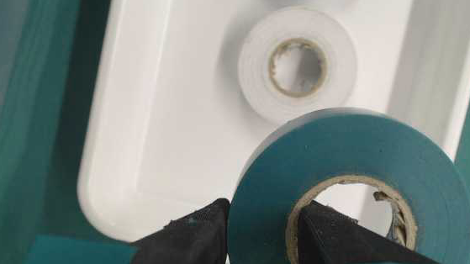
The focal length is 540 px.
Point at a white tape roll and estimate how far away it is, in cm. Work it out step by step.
Position in the image: (296, 64)
Endpoints: (239, 79), (352, 44)
Apparent span = sqrt((352 - 239)**2 + (79 - 44)**2) = 118 px
Physical span ~ 7.5 cm
Depth = focal length * physical span / apparent span = 540 * 7.5 / 118 = 34.3 cm
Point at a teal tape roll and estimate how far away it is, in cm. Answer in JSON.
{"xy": [324, 145], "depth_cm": 14.0}
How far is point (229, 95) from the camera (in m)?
0.37
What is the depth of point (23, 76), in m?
0.37
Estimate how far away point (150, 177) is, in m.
0.38
